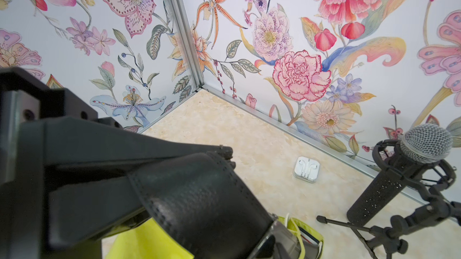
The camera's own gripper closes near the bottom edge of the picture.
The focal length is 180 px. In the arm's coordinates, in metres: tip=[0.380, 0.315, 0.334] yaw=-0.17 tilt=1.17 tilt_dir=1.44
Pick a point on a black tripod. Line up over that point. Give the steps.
Black tripod: pixel (434, 212)
Spot straight below the gripper: (242, 256)
Offset right in the image: about 0.222 m
Offset up in the image: about 0.067 m
Image right, in the arm's axes = (cos(yaw), sin(yaw)) = (cos(-0.17), sin(-0.17)) = (0.986, -0.169)
Image up, in the arm's axes = (-sin(yaw), cos(yaw)) = (0.169, 0.986)
Move = offset right * image right + offset up * image up = 0.222 * (0.986, -0.169) + 0.067 * (0.169, 0.986) = (0.230, 0.029) m
Target = tip + move = (0.380, 0.315) + (0.230, 0.029) = (0.610, 0.344) m
Distance to move = sqrt(0.230^2 + 0.029^2) = 0.232 m
Lined up already (within 0.02 m)? 0.232 >= 0.02, so no
